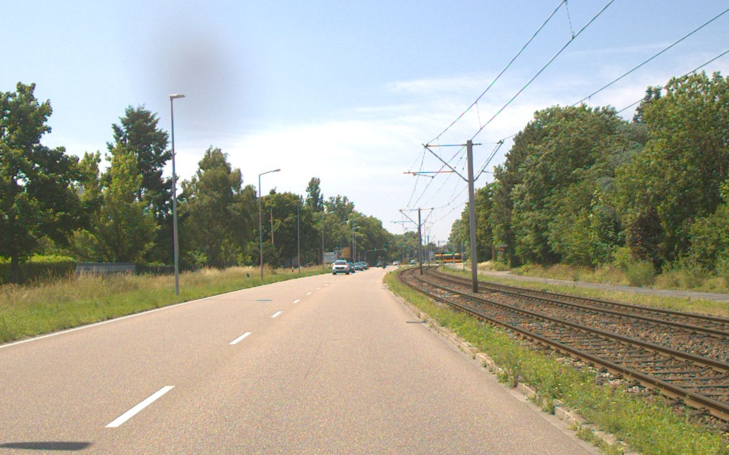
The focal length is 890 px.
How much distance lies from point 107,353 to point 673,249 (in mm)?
40283

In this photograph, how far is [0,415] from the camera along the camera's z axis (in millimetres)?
8948

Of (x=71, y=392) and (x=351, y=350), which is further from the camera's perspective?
(x=351, y=350)

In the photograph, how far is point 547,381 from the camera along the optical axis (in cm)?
1107

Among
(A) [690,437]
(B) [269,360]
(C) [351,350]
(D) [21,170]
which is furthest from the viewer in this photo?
(D) [21,170]

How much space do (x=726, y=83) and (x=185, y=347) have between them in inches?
1597

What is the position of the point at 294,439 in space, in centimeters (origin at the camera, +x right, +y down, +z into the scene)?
(-62, 180, 783)

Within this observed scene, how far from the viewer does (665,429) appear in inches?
277

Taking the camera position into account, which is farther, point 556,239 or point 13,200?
point 556,239

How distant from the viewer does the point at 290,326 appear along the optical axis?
905 inches

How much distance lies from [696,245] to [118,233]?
46354mm

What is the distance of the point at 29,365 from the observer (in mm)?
13882

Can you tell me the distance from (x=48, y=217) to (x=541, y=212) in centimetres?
4967

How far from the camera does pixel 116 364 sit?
13868 millimetres

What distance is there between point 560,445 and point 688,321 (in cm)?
1587

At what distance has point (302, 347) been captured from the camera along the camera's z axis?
17.0 m

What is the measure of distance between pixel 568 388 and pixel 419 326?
45.5 ft

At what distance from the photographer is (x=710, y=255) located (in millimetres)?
42378

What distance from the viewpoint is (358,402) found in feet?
33.1

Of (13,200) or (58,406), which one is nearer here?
(58,406)

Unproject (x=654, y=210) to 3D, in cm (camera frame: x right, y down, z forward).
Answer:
(1737, -99, 5327)

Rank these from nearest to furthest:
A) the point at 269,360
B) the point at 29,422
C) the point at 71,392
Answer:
the point at 29,422, the point at 71,392, the point at 269,360

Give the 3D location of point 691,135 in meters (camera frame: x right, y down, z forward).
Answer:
(20.11, -5.38, 54.84)
